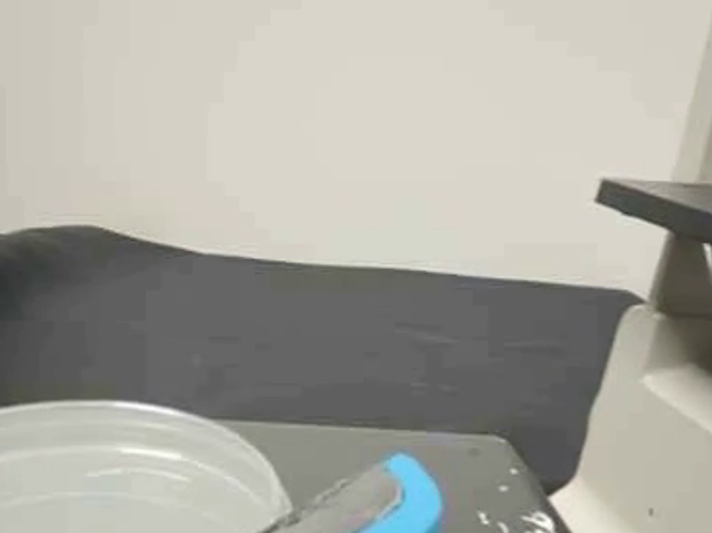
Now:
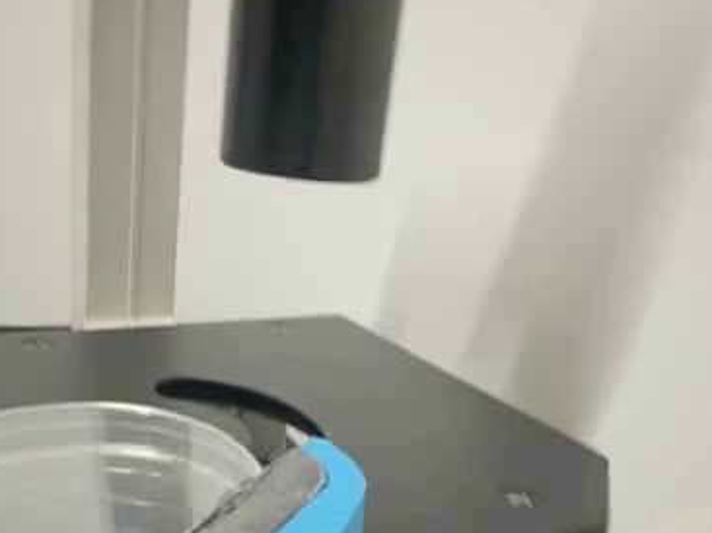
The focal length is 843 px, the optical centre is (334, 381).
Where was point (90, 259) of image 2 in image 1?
[686, 133]
